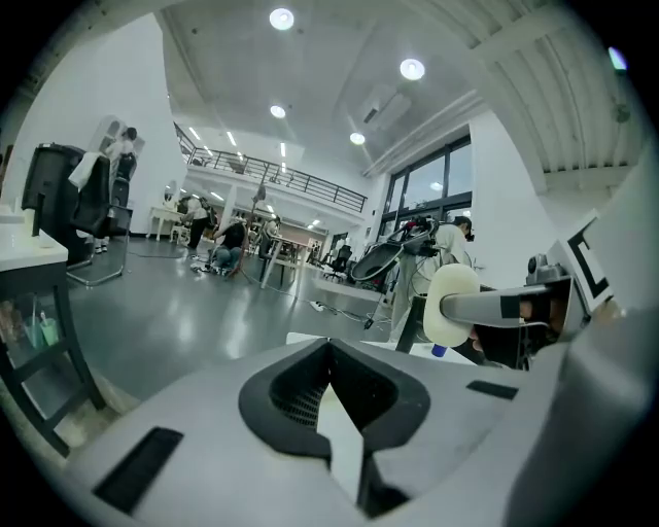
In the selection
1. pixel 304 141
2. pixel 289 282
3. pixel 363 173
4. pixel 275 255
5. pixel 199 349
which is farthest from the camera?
pixel 363 173

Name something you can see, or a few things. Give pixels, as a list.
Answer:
- soap (450, 281)

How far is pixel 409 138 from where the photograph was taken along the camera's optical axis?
3615mm

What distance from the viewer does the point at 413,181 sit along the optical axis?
174.93 inches

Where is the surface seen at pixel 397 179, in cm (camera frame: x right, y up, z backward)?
(265.1, 320.3, -528.3)

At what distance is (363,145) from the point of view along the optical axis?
501.6 cm

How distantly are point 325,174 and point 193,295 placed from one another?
6.567 m

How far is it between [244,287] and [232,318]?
33.70 inches

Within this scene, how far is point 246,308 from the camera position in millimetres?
1421

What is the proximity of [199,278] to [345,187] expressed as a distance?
250.19 inches

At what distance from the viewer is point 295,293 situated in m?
2.354

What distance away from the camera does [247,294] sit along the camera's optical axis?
1742 millimetres

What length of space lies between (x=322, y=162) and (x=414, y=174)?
3810 millimetres

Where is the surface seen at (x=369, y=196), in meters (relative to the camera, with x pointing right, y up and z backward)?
(1.768, 2.941, -6.425)

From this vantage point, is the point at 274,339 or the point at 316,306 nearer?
the point at 274,339

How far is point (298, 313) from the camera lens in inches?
67.23

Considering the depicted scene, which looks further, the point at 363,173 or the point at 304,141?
the point at 363,173

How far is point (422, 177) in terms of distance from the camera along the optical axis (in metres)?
4.057
